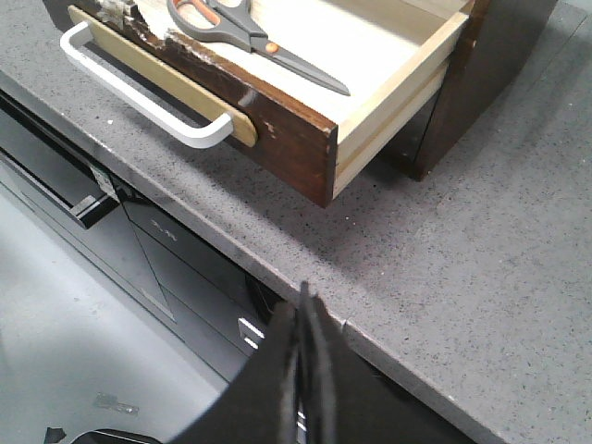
Along the camera's viewing axis, the spot at [63, 340] is 125.8 cm out.
Depth comparison of the spot at [555, 167] and the spot at [328, 392]: the farther is the spot at [555, 167].
Between the spot at [140, 95] and the spot at [49, 313], the one more in the foreground is the spot at [140, 95].
From the lens, the spot at [379, 203] is about 44.5 cm away.
The distance between the lens and the spot at [382, 376] is 39.4 cm.
